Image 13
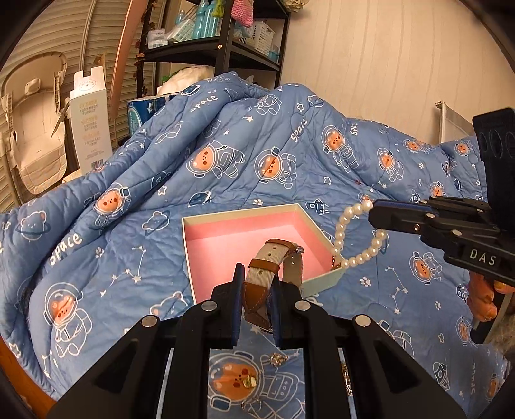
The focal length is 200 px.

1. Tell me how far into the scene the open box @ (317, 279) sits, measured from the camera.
0.224m
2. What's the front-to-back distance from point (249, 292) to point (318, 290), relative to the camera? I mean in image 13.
0.146m
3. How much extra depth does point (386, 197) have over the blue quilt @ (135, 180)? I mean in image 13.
0.203m
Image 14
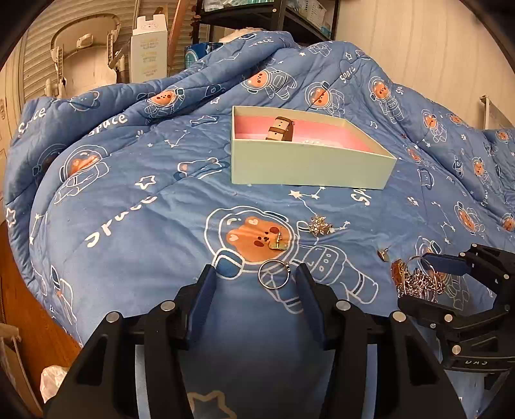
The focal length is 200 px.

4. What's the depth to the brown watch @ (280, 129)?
0.192m
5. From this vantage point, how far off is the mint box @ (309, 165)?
0.189m
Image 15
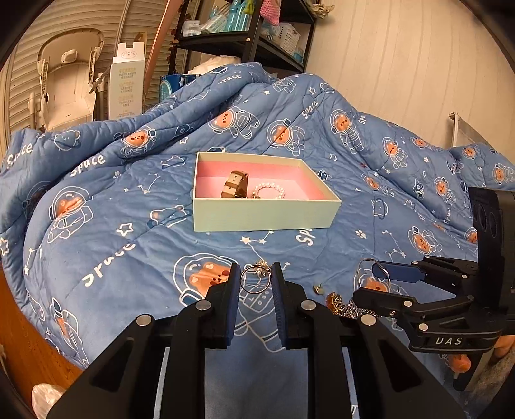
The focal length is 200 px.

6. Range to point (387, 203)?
0.376m
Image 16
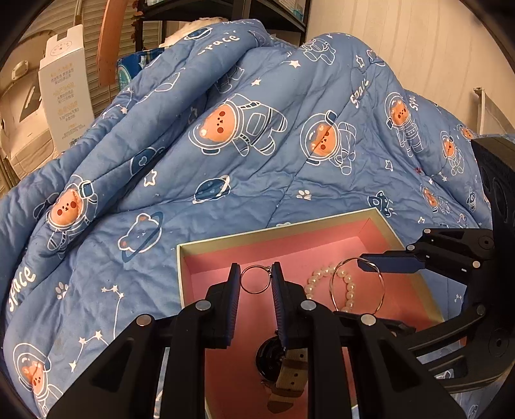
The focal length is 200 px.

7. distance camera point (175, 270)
0.169m
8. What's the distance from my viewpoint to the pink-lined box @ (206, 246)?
0.147m
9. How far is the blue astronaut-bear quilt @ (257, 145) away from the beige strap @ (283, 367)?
0.224m
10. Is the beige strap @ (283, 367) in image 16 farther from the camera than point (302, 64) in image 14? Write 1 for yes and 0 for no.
0
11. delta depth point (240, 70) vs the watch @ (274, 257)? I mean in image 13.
1.064m
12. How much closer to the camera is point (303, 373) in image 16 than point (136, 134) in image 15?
0.239m
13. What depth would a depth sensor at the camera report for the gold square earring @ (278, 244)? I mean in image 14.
0.141m
